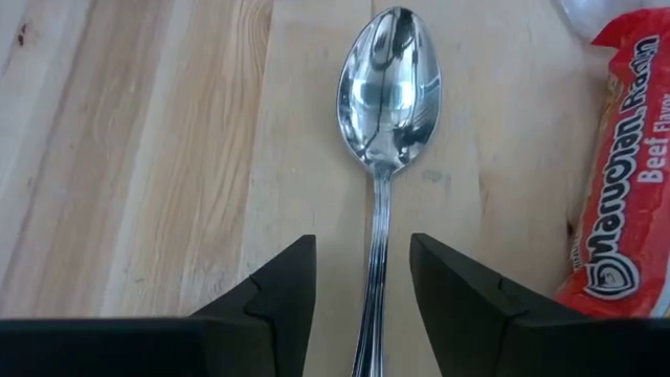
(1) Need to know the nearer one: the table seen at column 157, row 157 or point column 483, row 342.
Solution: point column 483, row 342
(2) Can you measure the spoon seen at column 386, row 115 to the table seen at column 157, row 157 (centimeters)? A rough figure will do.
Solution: 9 centimeters
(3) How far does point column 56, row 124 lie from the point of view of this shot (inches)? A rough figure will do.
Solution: 5 inches
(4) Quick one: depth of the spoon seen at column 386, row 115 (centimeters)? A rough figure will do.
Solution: 12 centimeters
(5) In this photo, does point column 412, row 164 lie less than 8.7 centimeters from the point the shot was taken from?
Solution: nope
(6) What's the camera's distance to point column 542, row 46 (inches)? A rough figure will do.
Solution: 6 inches
